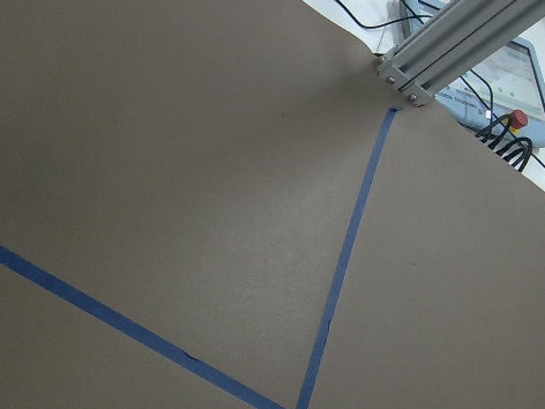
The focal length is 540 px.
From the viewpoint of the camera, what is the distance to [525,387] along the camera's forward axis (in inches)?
21.02

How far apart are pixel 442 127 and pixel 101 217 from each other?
16.25 inches

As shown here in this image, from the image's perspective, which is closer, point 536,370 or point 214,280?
point 214,280

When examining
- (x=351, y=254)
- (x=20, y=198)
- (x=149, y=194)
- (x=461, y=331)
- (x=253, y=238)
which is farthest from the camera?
(x=461, y=331)

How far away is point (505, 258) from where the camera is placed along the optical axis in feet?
1.95

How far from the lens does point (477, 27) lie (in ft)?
1.68

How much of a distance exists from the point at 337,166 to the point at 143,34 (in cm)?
21.4

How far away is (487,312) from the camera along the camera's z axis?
0.55m

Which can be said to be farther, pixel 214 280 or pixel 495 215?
pixel 495 215

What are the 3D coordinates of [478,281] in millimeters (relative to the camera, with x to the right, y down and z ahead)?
(209, 78, 557)

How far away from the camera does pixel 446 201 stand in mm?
579

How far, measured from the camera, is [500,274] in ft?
1.90

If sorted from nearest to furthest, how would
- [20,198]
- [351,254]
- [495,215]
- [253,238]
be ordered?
[20,198]
[253,238]
[351,254]
[495,215]

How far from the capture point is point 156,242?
0.39 meters

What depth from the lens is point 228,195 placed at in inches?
17.31

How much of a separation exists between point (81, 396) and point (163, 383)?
0.176 feet

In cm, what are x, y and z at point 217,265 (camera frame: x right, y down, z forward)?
(-4.2, 4.7, 41.1)

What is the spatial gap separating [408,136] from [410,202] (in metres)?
0.08

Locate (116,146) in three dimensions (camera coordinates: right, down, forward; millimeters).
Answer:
(-119, -44, 404)

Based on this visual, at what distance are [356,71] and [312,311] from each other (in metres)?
0.28

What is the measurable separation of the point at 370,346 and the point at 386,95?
276 millimetres

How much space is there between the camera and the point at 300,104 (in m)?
0.52
